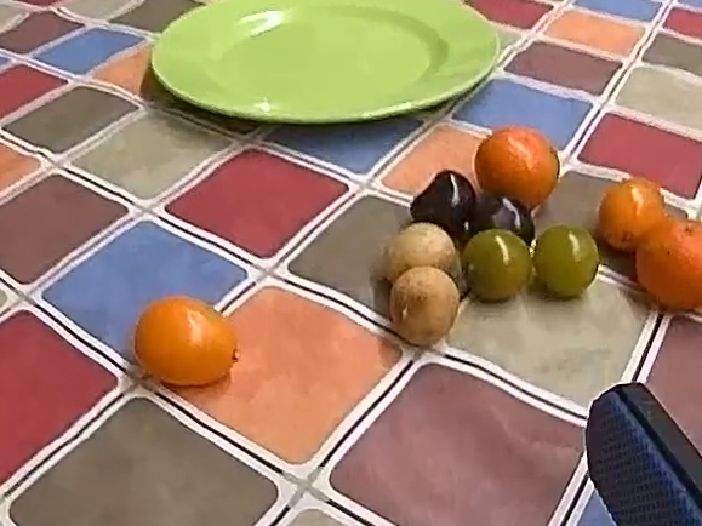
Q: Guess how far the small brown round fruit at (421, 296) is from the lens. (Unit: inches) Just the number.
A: 10
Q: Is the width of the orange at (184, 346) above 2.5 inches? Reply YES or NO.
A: NO
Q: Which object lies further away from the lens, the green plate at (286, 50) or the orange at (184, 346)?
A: green plate
